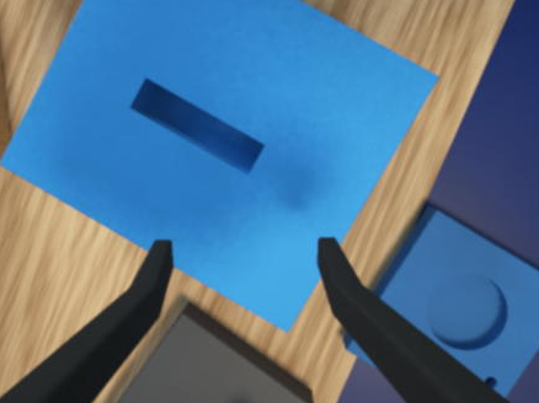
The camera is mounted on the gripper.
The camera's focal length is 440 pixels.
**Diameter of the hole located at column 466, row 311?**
3.8 cm.

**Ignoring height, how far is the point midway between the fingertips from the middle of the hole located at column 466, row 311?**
11.2 cm.

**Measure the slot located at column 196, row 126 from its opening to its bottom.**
1.7 cm.

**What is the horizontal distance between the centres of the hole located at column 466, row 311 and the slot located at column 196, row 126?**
15.0 cm.

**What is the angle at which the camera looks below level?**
82 deg.

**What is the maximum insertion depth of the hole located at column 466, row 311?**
0.6 cm.

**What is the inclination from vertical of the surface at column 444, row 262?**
90 deg.

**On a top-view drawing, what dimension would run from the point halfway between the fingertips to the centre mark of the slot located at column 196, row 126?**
4.4 cm.

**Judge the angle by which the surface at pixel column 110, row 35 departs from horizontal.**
0 deg.

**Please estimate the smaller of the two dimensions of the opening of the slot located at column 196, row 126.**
1.3 cm.

